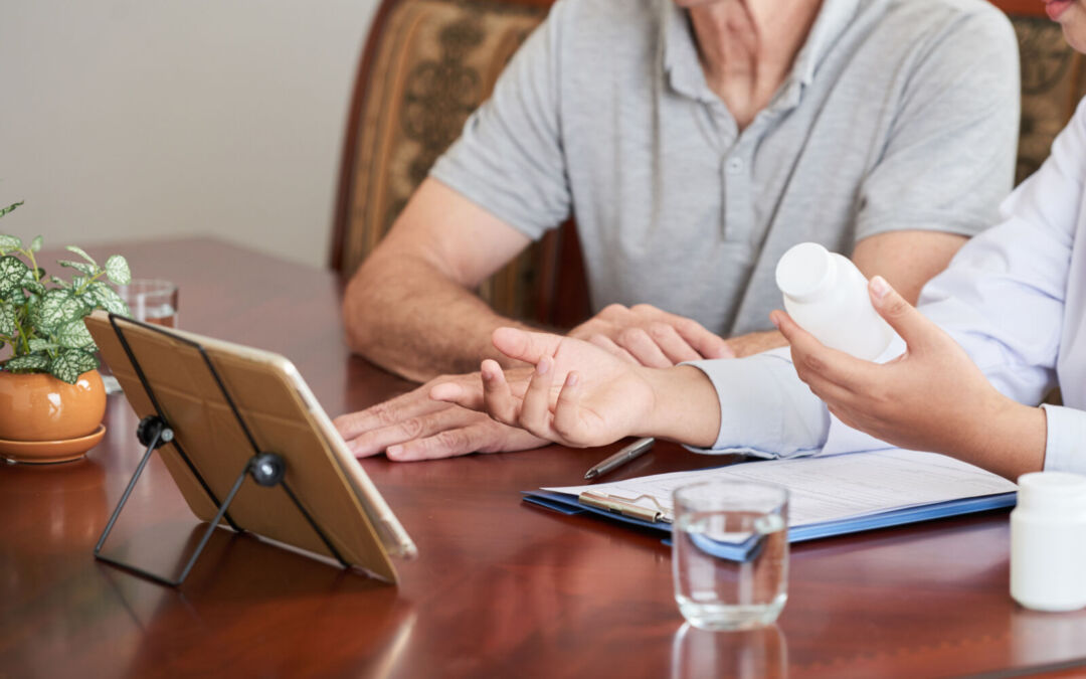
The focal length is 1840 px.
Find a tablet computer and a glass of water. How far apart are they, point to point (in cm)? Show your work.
Tablet computer: pixel (268, 432), depth: about 102.0 cm
Glass of water: pixel (730, 553), depth: about 96.6 cm
Difference across the image: about 25.8 cm
Depth difference = 102.0 - 96.6 = 5.4 cm
Total distance = sqrt(difference across the image^2 + depth difference^2) = sqrt(25.8^2 + 5.4^2) = 26.4 cm
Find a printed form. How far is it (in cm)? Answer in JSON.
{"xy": [830, 485], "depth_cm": 121.5}
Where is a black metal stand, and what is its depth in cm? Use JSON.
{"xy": [164, 434], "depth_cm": 109.9}
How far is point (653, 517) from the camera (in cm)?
112.5
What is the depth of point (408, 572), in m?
1.06
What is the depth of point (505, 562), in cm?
108.1
